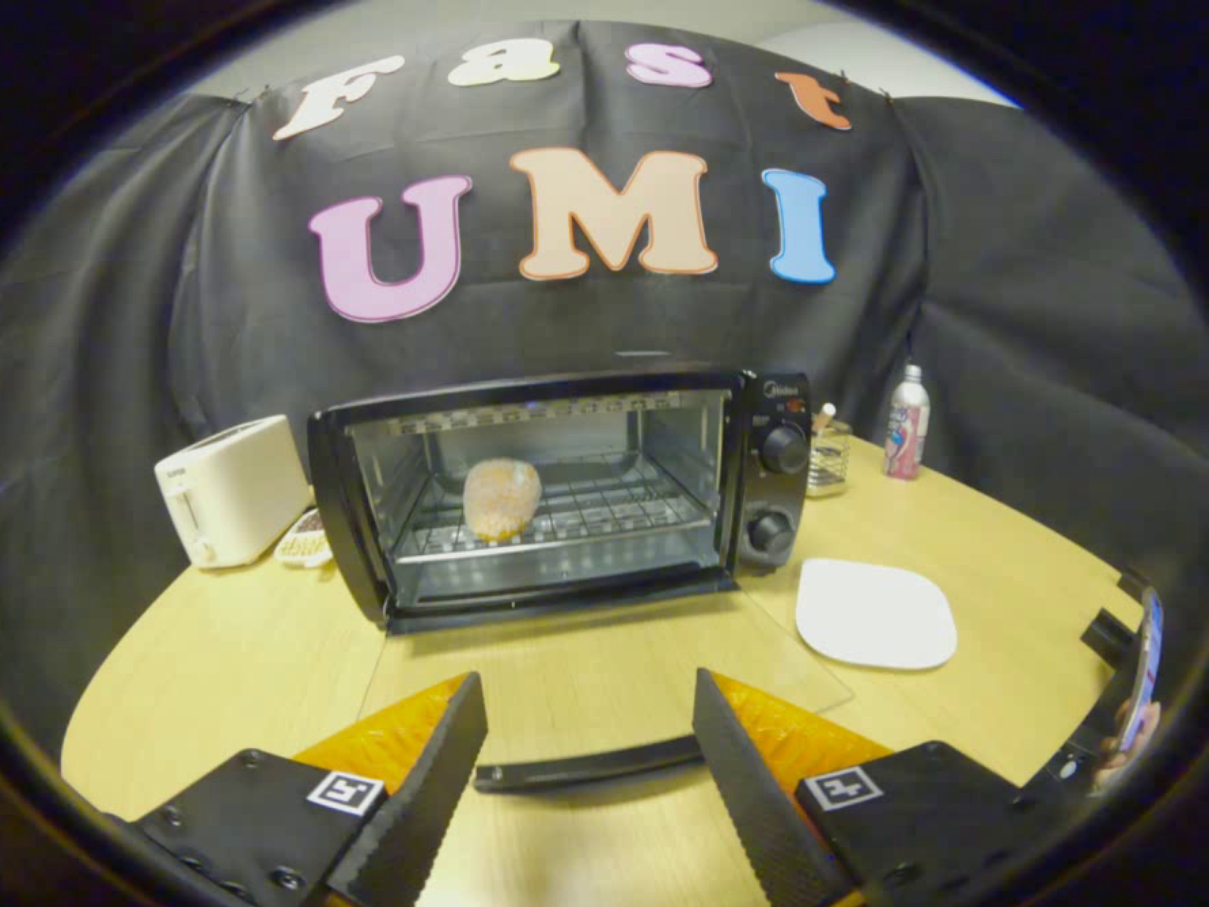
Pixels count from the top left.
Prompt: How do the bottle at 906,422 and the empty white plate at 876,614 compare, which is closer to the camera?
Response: The empty white plate.

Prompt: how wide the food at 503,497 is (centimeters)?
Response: About 5.7 centimeters.

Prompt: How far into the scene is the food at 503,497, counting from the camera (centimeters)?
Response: About 31.4 centimeters.

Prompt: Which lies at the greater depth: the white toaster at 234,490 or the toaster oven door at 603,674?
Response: The white toaster.

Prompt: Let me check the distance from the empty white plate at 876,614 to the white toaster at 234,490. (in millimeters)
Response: About 676 millimeters.

